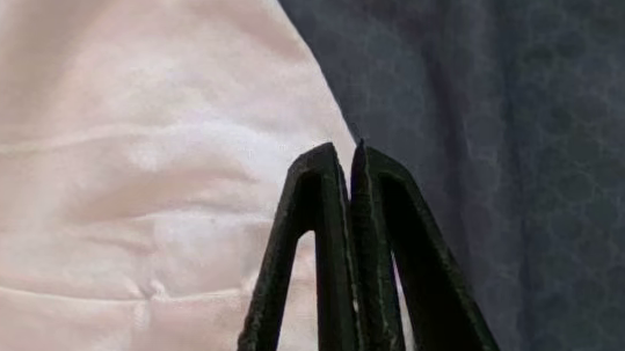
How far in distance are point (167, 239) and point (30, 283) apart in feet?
0.17

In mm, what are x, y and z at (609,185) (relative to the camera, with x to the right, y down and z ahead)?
(66, 2, 169)

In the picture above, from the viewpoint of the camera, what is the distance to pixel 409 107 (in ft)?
0.58

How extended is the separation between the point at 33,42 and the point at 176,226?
77 millimetres

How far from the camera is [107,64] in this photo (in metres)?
0.21

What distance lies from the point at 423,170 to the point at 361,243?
2.83 inches

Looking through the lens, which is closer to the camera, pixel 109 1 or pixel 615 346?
pixel 615 346

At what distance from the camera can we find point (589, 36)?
0.17 m

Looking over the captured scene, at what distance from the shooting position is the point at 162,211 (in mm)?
192

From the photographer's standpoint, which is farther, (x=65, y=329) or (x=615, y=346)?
(x=65, y=329)

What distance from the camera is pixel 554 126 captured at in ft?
0.57

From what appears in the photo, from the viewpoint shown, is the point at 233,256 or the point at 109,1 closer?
the point at 233,256

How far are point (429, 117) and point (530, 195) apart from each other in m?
0.03

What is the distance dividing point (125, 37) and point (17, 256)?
2.78 inches

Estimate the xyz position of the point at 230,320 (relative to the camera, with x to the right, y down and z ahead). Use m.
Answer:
(-0.019, 0.034, 0.172)

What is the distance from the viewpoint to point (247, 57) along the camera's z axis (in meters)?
0.20

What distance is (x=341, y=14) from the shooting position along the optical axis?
188 millimetres

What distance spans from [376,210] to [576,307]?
8.0 cm

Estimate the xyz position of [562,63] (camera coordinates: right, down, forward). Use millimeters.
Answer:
(57, -26, 174)

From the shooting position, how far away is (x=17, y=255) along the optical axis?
0.21m

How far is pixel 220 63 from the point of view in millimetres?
198
